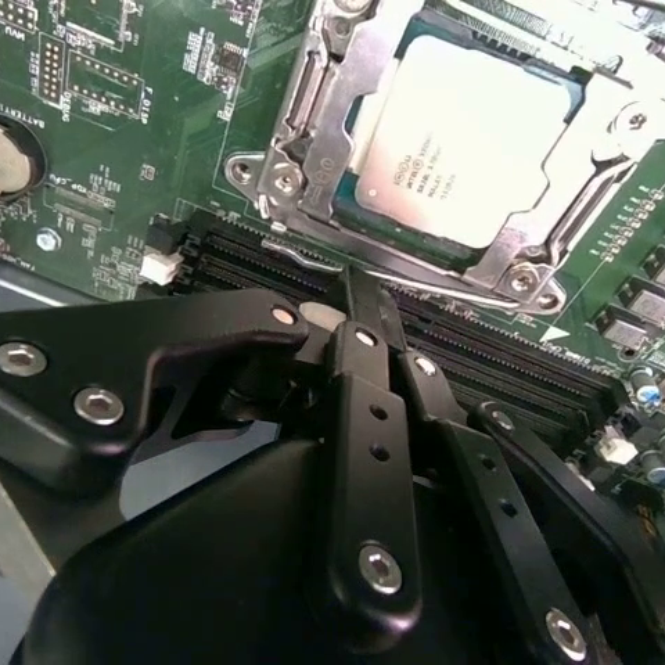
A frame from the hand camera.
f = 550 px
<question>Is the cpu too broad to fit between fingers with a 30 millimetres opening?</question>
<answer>yes</answer>
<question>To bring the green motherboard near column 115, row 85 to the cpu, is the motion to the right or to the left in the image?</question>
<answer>right</answer>
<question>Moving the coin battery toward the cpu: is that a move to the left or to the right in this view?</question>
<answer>right</answer>
